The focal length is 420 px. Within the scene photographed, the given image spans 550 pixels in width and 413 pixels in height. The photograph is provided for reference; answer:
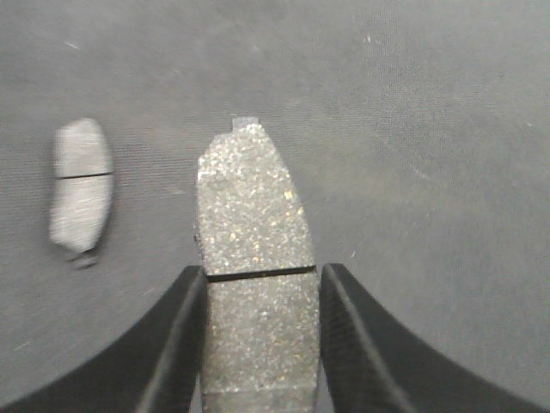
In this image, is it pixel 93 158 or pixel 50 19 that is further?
pixel 50 19

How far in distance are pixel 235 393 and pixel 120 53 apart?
331 millimetres

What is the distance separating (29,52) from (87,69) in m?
0.048

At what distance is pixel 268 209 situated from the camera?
128 millimetres

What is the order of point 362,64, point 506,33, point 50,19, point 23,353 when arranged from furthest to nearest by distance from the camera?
point 506,33, point 362,64, point 50,19, point 23,353

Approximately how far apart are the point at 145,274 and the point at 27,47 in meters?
0.218

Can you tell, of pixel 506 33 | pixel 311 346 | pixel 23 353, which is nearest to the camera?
pixel 311 346

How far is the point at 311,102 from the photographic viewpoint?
0.384 metres

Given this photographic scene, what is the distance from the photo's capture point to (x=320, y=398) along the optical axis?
29.5 cm

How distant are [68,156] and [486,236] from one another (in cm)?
34.0

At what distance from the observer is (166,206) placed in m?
0.318

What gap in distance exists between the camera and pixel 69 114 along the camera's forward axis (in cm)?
33.5

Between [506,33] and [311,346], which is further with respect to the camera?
[506,33]

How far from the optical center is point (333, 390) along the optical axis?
10.2 centimetres

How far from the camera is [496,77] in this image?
1.449ft

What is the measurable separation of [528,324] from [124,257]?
1.028ft

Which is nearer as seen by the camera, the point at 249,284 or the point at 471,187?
the point at 249,284

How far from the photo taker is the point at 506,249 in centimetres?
35.8

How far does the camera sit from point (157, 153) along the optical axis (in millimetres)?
335

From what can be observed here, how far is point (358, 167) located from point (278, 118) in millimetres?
81

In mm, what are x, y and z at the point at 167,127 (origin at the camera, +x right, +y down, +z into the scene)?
(-78, -49, 346)

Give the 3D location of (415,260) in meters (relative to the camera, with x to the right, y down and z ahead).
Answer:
(0.121, 0.058, 0.338)

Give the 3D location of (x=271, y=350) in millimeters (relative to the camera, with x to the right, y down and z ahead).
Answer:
(2, 43, 111)
